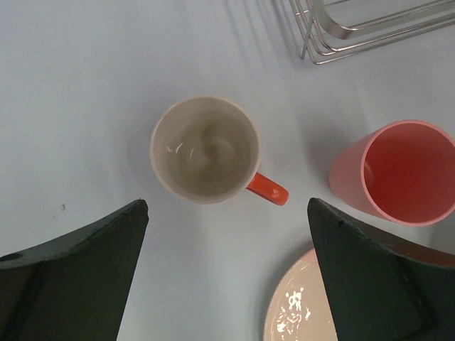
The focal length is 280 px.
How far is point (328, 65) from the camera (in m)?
0.31
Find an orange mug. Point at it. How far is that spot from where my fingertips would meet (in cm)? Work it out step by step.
Where the fingertips would meet: at (226, 205), depth ≈ 14.9 cm
Orange mug: at (205, 149), depth ≈ 29.9 cm
Forward = object depth - fingertip depth = 29.9 - 14.9 = 15.0 cm
Right of the fingertips ≈ -2.5 cm
Down from the fingertips ≈ -4.3 cm
Straight-line distance = sqrt(forward^2 + right^2 + down^2) = sqrt(15.0^2 + (-2.5)^2 + (-4.3)^2) = 15.8 cm
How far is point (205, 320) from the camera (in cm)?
29.3
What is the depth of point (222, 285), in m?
0.29
